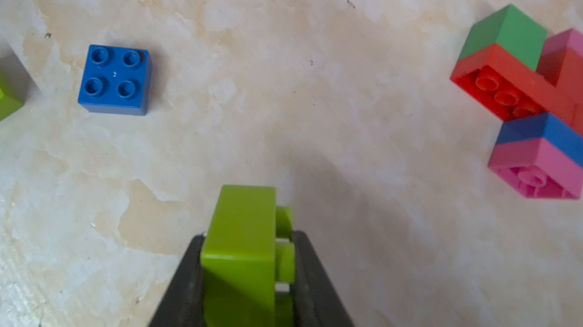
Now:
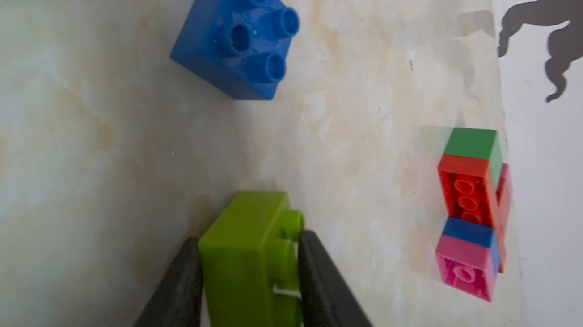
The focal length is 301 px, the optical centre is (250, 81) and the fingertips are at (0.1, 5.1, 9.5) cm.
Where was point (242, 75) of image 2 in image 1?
[110, 104]
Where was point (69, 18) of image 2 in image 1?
[31, 118]
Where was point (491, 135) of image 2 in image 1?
[503, 12]
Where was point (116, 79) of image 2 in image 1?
[62, 135]
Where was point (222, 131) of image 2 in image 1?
[140, 138]
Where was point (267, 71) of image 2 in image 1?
[119, 94]
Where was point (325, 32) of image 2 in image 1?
[216, 36]
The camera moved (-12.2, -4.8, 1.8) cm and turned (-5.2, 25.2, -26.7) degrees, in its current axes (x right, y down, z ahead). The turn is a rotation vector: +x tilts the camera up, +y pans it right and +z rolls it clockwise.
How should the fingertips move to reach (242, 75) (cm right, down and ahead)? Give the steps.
Same point in image 1: (110, 104)
Lens distortion: small
With the camera's turn undone = (110, 104) rotated by (5.2, -25.2, 26.7) degrees = (-92, -51)
Parallax in x = -92 - 242 = -334 px
Pixels from centre = -92 - 250 = -342 px
Depth = (focal length * move right - pixels from centre * move ahead) / parallax = (301 * (-12.2) - (-342) * 1.8) / (-334) = (-3672.2 - (-615.6)) / (-334) = -3056.6 / (-334) = 9.2 cm
Right of the camera = (x - centre x) * depth / focal length = (242 - 250) * 9.2 / 301 = -0.2 cm
Down from the camera = (y - centre y) * depth / focal length = (75 - 81) * 9.2 / 301 = -0.2 cm
Offset = (right, down, depth) - fingertips = (-0.2, -0.2, 9.2) - (0.1, 5.1, 9.5) = (-0.3, -5.3, -0.3) cm
Is that point where the fingertips would close? no
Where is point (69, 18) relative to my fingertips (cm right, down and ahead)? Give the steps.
Same point in image 1: (31, 118)
Lens distortion: small
With the camera's turn undone = (31, 118) rotated by (5.2, -25.2, 26.7) degrees = (-277, -111)
Parallax in x = -277 - 69 = -346 px
Pixels from centre = -277 - 250 = -527 px
Depth = (focal length * move right - pixels from centre * move ahead) / parallax = (301 * (-12.2) - (-527) * 1.8) / (-346) = (-3672.2 - (-948.6)) / (-346) = -2723.6 / (-346) = 7.9 cm
Right of the camera = (x - centre x) * depth / focal length = (69 - 250) * 7.9 / 301 = -4.8 cm
Down from the camera = (y - centre y) * depth / focal length = (18 - 81) * 7.9 / 301 = -1.7 cm
Offset = (right, down, depth) - fingertips = (-4.8, -1.7, 7.9) - (0.1, 5.1, 9.5) = (-4.9, -6.8, -1.6) cm
Is that point where the fingertips would close? no
